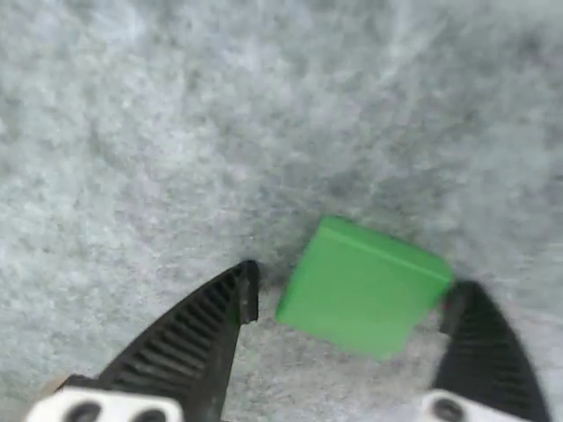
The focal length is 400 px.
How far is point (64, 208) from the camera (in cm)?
11.1
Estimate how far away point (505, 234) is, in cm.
10.0
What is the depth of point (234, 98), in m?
0.09
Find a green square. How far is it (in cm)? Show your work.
Position in the image: (362, 286)
Edge pixels: (298, 265), (424, 315)
Span in pixels = sqrt((424 - 298)^2 + (315 - 265)^2) = 136 px
True span ≈ 3.5 cm
Distance from the camera = focal length * true span / span in pixels = 400 * 3.5 / 136 = 10.3 cm
